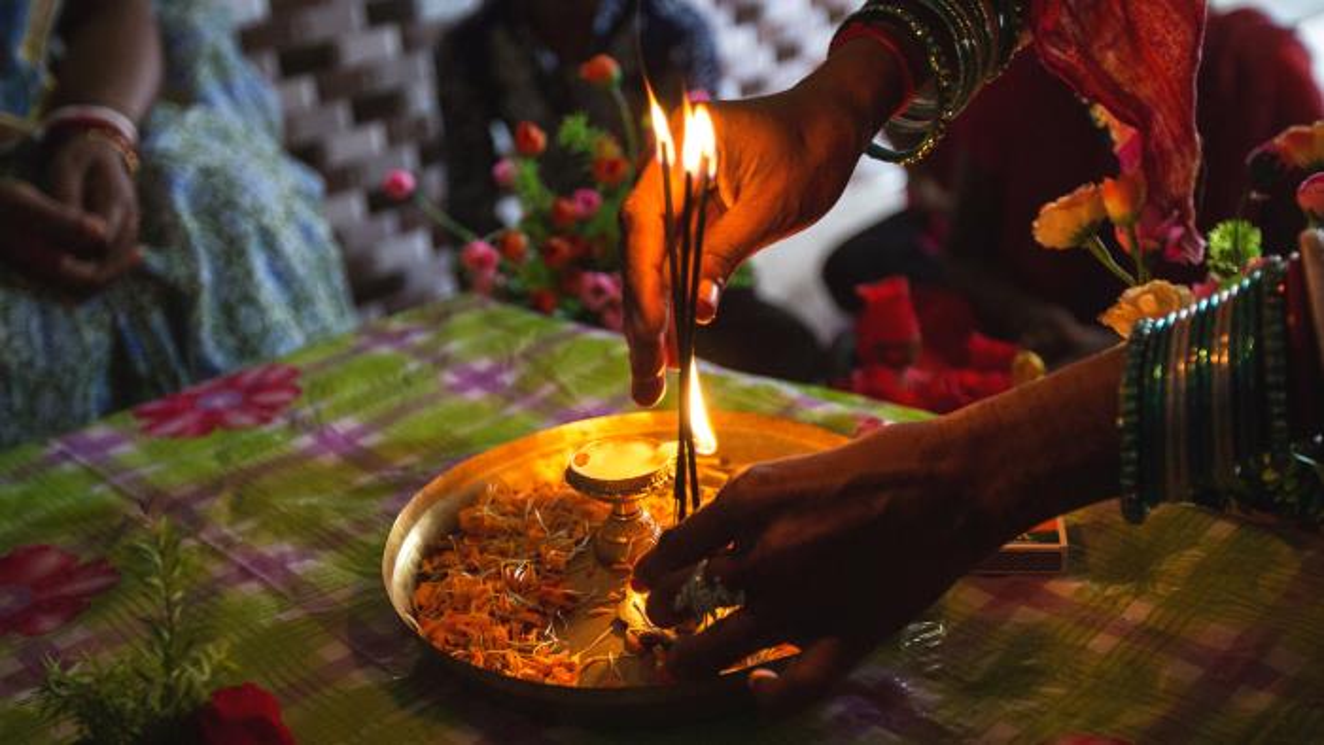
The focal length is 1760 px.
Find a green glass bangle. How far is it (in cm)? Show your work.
Location: (1132, 420)
Edge pixels: (1128, 520), (1139, 320)
Span in pixels = sqrt((1139 - 1128)**2 + (520 - 320)**2) = 200 px
Actual span ~ 6.8 cm
Depth = focal length * actual span / span in pixels = 1760 * 6.8 / 200 = 59.8 cm
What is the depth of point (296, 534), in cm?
78.4
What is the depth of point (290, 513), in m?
0.80
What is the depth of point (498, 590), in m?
0.69
